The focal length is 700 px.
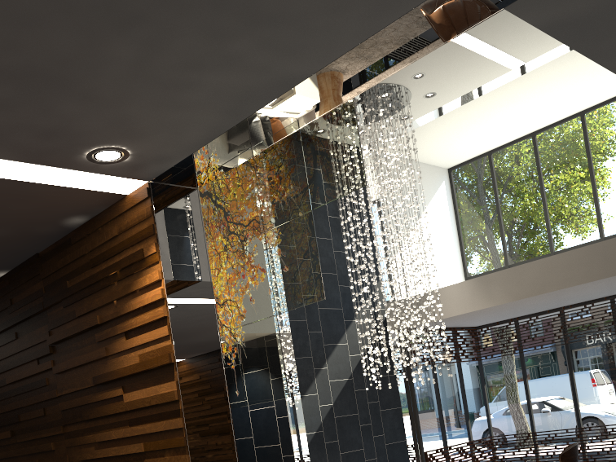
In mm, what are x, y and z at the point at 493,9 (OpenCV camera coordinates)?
(635, -735, 2721)

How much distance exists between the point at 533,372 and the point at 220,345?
10363mm

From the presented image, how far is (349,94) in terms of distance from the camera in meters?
3.15

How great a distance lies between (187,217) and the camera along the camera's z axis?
12.4 feet

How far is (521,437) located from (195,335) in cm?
1065

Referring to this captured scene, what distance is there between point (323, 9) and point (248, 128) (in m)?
0.86

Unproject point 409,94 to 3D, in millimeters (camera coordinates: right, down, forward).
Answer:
(1452, -1883, 11028)

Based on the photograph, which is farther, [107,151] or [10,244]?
[10,244]

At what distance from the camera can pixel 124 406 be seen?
146 inches

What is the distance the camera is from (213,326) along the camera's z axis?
3.69 metres

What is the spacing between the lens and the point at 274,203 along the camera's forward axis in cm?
483

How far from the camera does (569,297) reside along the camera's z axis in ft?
37.3

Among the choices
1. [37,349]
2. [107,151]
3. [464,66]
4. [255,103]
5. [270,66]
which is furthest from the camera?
[464,66]

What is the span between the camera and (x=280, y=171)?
4.81 metres

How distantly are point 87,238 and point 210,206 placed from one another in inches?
53.2

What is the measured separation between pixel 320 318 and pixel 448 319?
90.5 inches

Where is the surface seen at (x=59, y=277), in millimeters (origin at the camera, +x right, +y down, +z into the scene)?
(-1527, 275, 4320)

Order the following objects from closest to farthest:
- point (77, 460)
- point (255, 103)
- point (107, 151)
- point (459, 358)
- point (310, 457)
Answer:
point (255, 103), point (107, 151), point (77, 460), point (310, 457), point (459, 358)

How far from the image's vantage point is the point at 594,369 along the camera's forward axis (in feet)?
39.5

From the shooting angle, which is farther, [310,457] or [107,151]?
[310,457]

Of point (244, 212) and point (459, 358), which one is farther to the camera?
point (459, 358)

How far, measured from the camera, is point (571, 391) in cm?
1224

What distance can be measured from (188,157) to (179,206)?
37cm
